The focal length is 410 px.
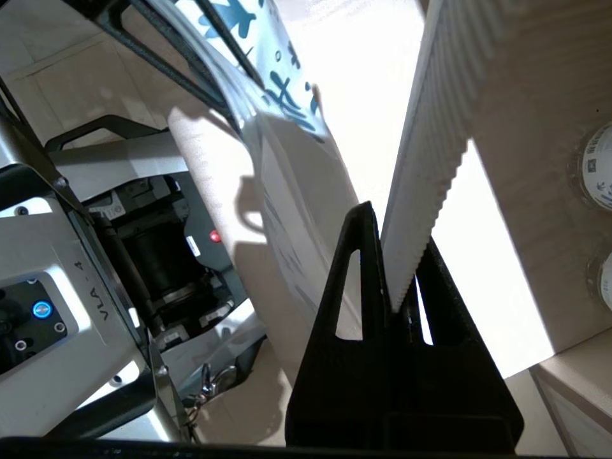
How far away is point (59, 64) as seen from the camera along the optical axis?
3.475 ft

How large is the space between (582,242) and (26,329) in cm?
51.6

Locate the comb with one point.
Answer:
(441, 140)

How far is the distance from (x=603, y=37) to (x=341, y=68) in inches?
8.12

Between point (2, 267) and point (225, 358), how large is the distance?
1.856ft

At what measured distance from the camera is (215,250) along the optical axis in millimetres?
836

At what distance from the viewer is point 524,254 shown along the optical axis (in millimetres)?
310

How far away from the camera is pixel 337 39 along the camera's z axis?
0.994 feet

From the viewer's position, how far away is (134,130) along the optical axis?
842mm

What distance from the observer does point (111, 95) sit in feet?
3.452

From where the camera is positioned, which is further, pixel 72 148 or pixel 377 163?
pixel 72 148

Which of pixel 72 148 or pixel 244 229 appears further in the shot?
pixel 72 148

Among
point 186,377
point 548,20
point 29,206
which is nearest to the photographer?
point 548,20

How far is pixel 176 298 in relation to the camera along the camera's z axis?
0.861 meters

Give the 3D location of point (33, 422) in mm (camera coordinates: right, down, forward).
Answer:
(-167, 119, 269)

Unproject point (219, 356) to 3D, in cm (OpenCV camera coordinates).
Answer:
(-16.6, 24.6, 82.1)

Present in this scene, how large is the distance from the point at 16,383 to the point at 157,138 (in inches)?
24.32

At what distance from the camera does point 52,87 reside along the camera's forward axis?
106.6cm
